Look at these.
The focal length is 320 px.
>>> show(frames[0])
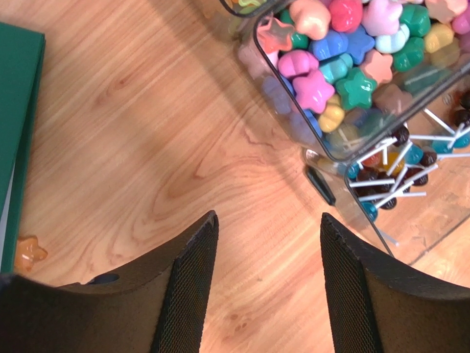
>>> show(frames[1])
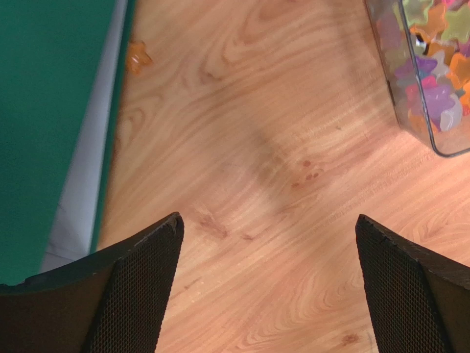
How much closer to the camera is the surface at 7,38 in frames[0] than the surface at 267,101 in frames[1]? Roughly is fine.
59 mm.
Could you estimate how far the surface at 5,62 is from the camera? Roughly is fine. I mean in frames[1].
186 mm.
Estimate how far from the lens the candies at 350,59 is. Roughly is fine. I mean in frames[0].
182 mm.
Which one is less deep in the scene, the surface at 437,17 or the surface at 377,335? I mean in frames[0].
The surface at 377,335.
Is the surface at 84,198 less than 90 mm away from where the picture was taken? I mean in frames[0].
No.
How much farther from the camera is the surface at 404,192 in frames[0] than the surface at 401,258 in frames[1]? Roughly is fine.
129 mm.
